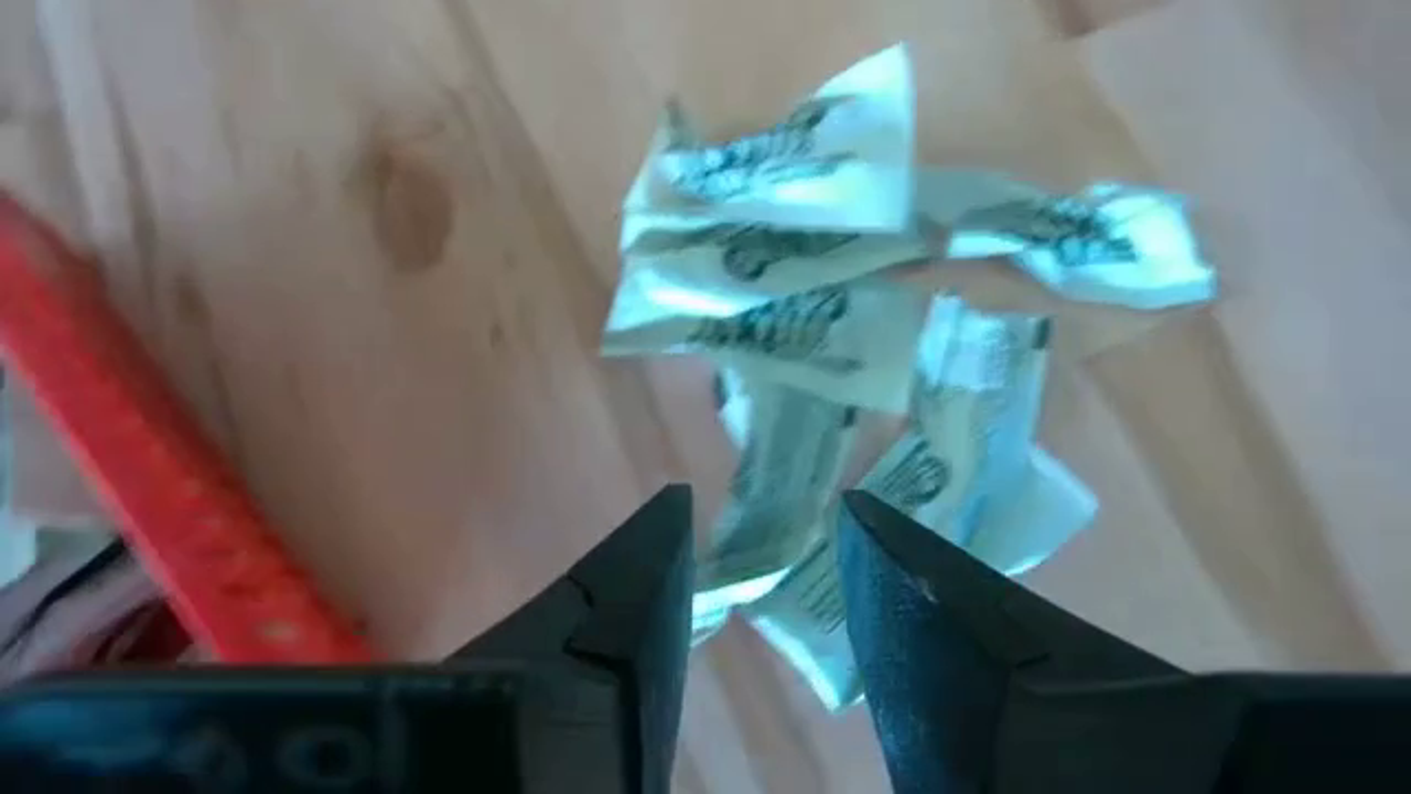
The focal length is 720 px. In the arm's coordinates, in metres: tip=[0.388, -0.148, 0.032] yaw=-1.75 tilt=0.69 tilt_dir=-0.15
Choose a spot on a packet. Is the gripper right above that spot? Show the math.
Packet: at (777, 477)
Going straight down, the gripper lands at: (771, 544)
Offset right in the picture ≈ 0.002 m
Offset up in the picture ≈ 0.014 m
Picture right, in the arm's axes = (cos(yaw), sin(yaw)) = (cos(-1.75), sin(-1.75)) = (-0.178, -0.984)
Picture up, in the arm's axes = (-sin(yaw), cos(yaw)) = (0.984, -0.178)
Move = offset right × picture right + offset up × picture up = 0.002 × (-0.178, -0.984) + 0.014 × (0.984, -0.178) = (0.013, -0.004) m
New position = tip + move = (0.388, -0.148) + (0.013, -0.004) = (0.401, -0.152) m
Distance to move = √(0.013² + (-0.004)²) = 0.014 m
Lined up (within 0.02 m)? 0.014 < 0.02, so yes
